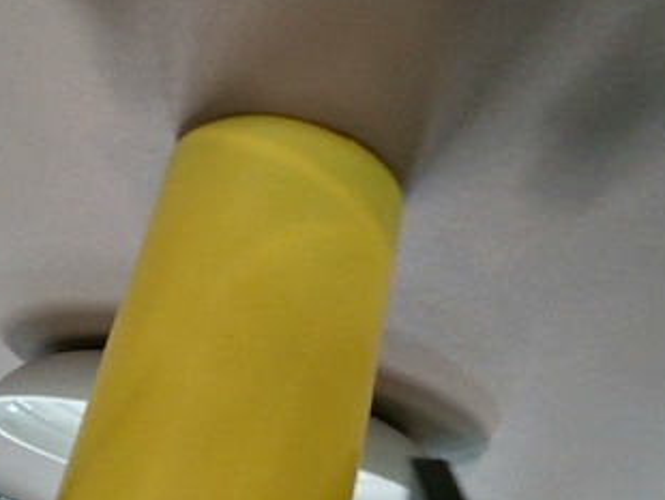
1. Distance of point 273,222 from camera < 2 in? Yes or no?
No.
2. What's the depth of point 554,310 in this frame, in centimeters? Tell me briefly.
Point 554,310 is at a depth of 20.0 cm.
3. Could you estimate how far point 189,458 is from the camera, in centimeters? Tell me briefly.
Looking through the camera, point 189,458 is about 12.0 cm away.
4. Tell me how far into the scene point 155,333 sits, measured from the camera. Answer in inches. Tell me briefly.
The depth of point 155,333 is 5.1 in.
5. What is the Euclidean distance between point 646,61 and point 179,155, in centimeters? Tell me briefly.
The vector from point 646,61 to point 179,155 has a length of 8.0 cm.
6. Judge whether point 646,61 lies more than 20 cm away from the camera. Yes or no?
No.
